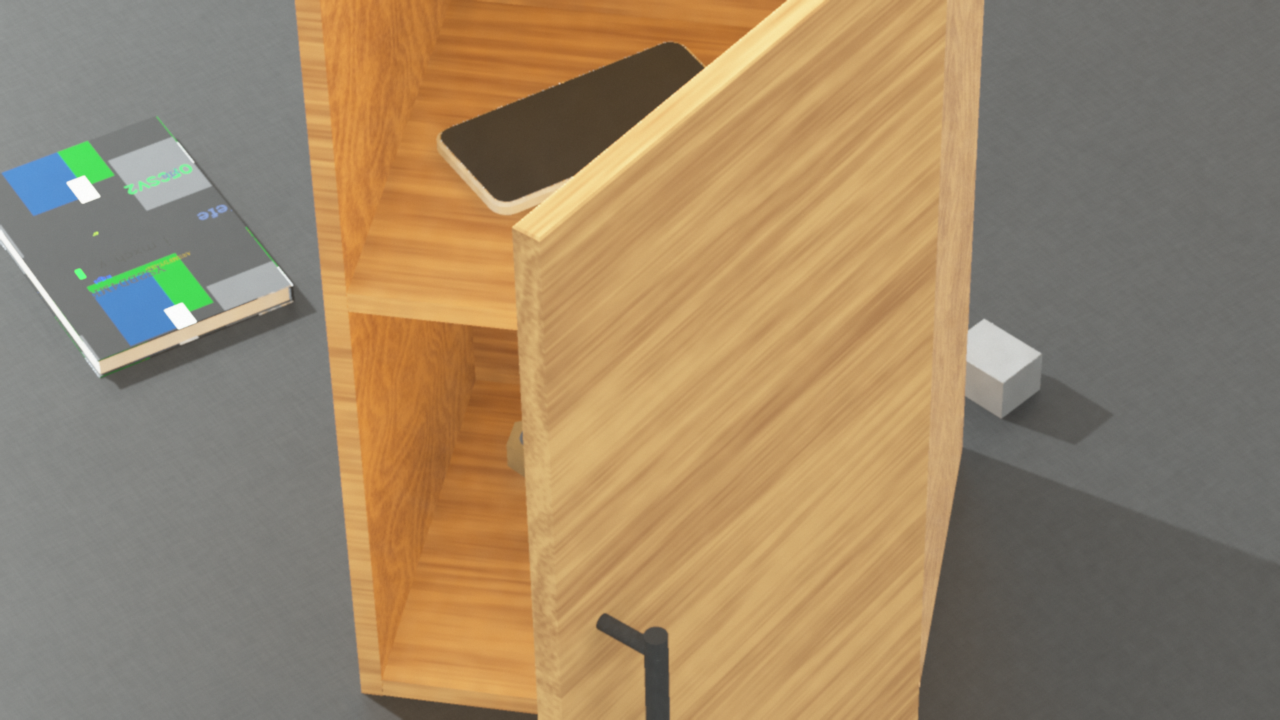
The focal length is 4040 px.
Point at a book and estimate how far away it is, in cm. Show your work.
Location: (134, 247)
Endpoints: (30, 283), (228, 205)
Size in pixels = sqrt((228 - 30)^2 + (283 - 205)^2) = 213 px
Physical size ≈ 13.0 cm
Depth = focal length * physical size / size in pixels = 4040 * 13.0 / 213 = 246.6 cm
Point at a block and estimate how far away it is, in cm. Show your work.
Location: (1000, 369)
Endpoints: (977, 403), (1017, 339)
Size in pixels = sqrt((1017 - 977)^2 + (403 - 339)^2) = 75 px
Physical size ≈ 4.3 cm
Depth = focal length * physical size / size in pixels = 4040 * 4.3 / 75 = 231.6 cm
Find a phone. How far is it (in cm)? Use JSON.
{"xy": [561, 127], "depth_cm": 204.3}
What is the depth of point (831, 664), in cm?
196.6
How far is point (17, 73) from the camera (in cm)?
255.8
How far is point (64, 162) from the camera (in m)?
2.471
